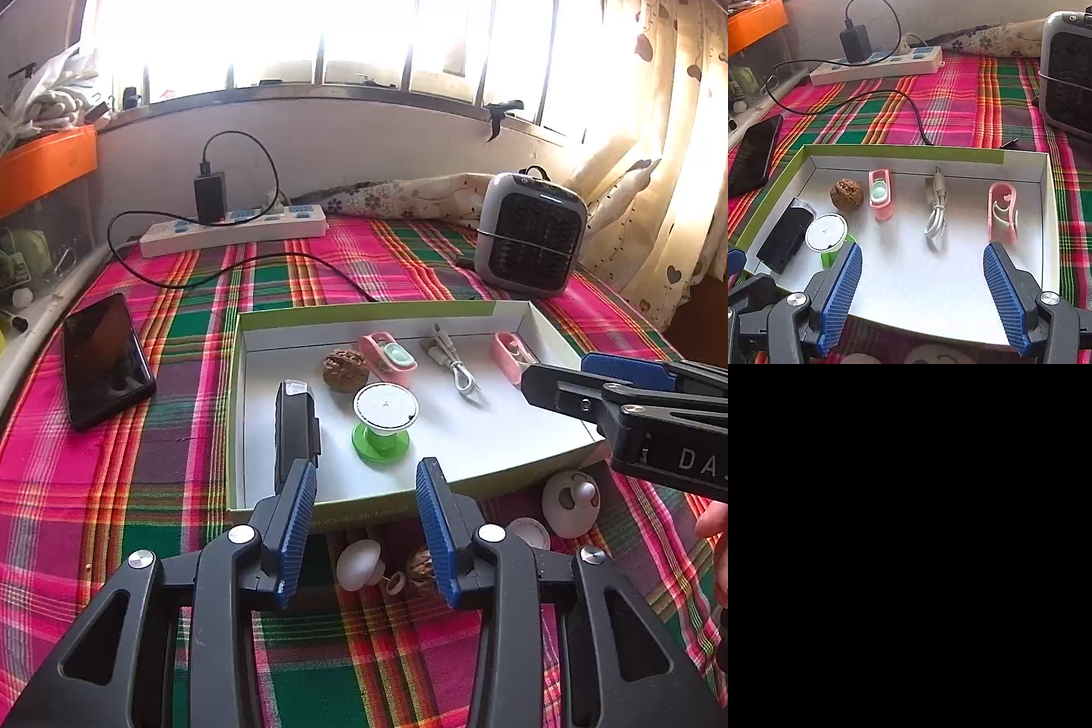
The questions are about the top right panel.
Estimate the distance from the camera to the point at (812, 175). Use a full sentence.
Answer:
Looking through the camera, the point at (812, 175) is about 279 millimetres away.
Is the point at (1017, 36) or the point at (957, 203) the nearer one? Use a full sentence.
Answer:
The point at (1017, 36) and the point at (957, 203) differ in depth, and the closer of them is the point at (957, 203).
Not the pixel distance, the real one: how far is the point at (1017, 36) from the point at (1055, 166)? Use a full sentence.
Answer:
Measured in 3D, the distance from the point at (1017, 36) to the point at (1055, 166) is 277 millimetres.
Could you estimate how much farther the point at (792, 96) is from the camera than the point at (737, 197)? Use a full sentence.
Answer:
The front-to-back separation from the point at (737, 197) back to the point at (792, 96) is 189 millimetres.
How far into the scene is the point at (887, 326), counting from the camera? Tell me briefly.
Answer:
The point at (887, 326) sits 129 millimetres from the camera.
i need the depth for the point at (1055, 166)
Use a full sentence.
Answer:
Looking through the camera, the point at (1055, 166) is about 224 millimetres away.
